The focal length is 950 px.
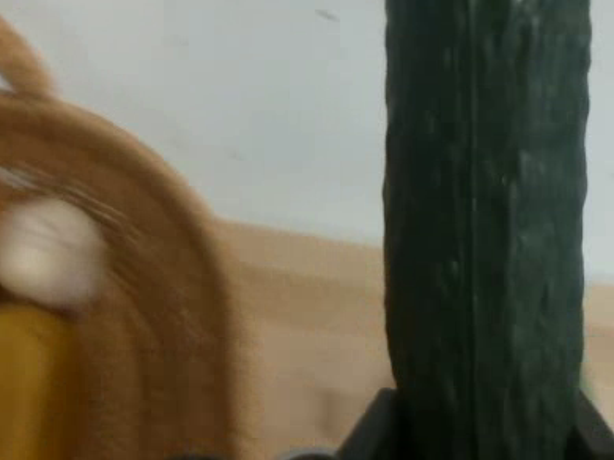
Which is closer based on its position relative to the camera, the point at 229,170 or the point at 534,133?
the point at 534,133

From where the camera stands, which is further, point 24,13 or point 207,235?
point 24,13

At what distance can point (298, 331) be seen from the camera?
430mm

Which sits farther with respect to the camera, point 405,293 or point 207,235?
point 207,235

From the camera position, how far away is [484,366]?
0.480 feet

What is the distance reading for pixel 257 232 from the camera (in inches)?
17.71

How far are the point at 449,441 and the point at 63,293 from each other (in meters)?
0.282

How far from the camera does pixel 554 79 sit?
0.143 metres

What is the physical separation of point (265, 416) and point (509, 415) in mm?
279

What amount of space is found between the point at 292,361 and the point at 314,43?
170mm

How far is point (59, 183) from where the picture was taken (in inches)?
16.34

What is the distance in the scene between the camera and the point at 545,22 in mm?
141

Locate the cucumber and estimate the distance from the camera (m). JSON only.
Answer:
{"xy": [490, 229], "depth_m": 0.144}

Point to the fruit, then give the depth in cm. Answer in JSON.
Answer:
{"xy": [3, 413], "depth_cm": 37.3}

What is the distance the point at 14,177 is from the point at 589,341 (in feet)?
0.865

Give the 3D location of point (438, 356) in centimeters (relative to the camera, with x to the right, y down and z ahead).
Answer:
(2.1, 2.0, 14.9)

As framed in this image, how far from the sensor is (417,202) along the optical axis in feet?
0.488

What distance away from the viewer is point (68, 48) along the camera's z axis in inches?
19.73

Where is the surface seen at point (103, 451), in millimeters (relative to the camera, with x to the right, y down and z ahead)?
(-86, 93, 401)
